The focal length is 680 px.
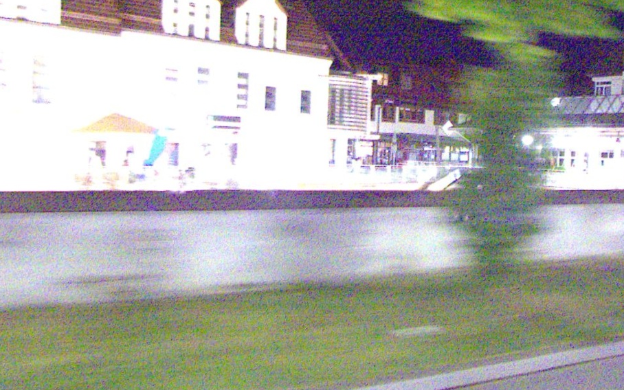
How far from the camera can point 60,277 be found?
6184 millimetres

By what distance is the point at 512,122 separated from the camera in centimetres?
613

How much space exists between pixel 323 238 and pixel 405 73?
68.3 m

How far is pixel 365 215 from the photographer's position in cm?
750

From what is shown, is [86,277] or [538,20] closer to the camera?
[538,20]

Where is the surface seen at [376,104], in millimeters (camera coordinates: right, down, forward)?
(6753, -9041, 69560)

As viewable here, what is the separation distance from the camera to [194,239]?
6.70 m

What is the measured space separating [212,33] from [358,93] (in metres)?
10.2

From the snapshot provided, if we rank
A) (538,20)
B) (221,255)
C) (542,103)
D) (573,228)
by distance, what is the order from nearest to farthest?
1. (538,20)
2. (542,103)
3. (221,255)
4. (573,228)

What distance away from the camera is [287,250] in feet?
23.3

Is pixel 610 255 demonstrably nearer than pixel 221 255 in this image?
No

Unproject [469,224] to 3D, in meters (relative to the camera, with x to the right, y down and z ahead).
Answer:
(1.52, 0.27, 6.41)

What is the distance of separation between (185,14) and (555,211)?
98.8 ft

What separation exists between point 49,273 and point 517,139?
4.37 meters

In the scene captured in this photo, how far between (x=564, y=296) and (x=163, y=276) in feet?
12.9

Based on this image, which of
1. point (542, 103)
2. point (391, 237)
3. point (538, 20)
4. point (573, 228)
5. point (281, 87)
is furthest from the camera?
point (281, 87)

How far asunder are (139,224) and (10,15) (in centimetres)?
2712

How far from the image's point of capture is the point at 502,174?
6.13 metres

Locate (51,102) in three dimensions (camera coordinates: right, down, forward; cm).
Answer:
(-1141, -397, 3128)

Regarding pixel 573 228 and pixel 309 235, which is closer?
pixel 309 235

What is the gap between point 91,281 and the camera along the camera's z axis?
637 cm

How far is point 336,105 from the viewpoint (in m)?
40.7

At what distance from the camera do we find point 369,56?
7293 cm
